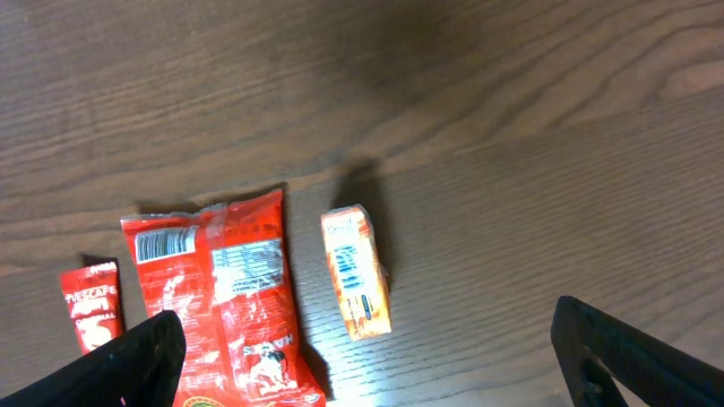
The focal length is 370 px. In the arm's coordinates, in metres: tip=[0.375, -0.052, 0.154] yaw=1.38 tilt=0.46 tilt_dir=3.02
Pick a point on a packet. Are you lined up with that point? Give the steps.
Packet: at (353, 263)
Spot straight below the gripper: (366, 269)
Offset right in the picture ≈ -0.008 m
Offset up in the picture ≈ 0.003 m
Picture right, in the arm's axes = (cos(yaw), sin(yaw)) = (cos(1.38), sin(1.38)) = (0.190, 0.982)
Picture up, in the arm's axes = (-sin(yaw), cos(yaw)) = (-0.982, 0.190)
Move = offset right * picture right + offset up * picture up = -0.008 * (0.190, 0.982) + 0.003 * (-0.982, 0.190) = (-0.004, -0.007) m
Target = tip + move = (0.375, -0.052) + (-0.004, -0.007) = (0.371, -0.059) m
Length of the move = sqrt((-0.004)^2 + (-0.007)^2) = 0.008 m
Lined up (within 0.02 m)? 0.008 < 0.02, so yes
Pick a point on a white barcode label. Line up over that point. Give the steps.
White barcode label: at (162, 243)
Spot straight below the gripper: (366, 269)
Offset right in the picture ≈ -0.133 m
Offset up in the picture ≈ 0.012 m
Picture right, in the arm's axes = (cos(yaw), sin(yaw)) = (cos(1.38), sin(1.38)) = (0.190, 0.982)
Picture up, in the arm's axes = (-sin(yaw), cos(yaw)) = (-0.982, 0.190)
Move = offset right * picture right + offset up * picture up = -0.133 * (0.190, 0.982) + 0.012 * (-0.982, 0.190) = (-0.037, -0.128) m
Target = tip + move = (0.375, -0.052) + (-0.037, -0.128) = (0.338, -0.180) m
Length of the move = sqrt((-0.037)^2 + (-0.128)^2) = 0.133 m
Lined up before moving (within 0.02 m)? 0.133 >= 0.02, so no
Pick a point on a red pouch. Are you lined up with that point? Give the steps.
Red pouch: at (88, 284)
Spot straight below the gripper: (366, 269)
Offset right in the picture ≈ -0.199 m
Offset up in the picture ≈ -0.019 m
Picture right, in the arm's axes = (cos(yaw), sin(yaw)) = (cos(1.38), sin(1.38)) = (0.190, 0.982)
Picture up, in the arm's axes = (-sin(yaw), cos(yaw)) = (-0.982, 0.190)
Move = offset right * picture right + offset up * picture up = -0.199 * (0.190, 0.982) + (-0.019) * (-0.982, 0.190) = (-0.019, -0.199) m
Target = tip + move = (0.375, -0.052) + (-0.019, -0.199) = (0.356, -0.251) m
Length of the move = sqrt((-0.019)^2 + (-0.199)^2) = 0.200 m
Lined up (within 0.02 m)? 0.200 >= 0.02, so no
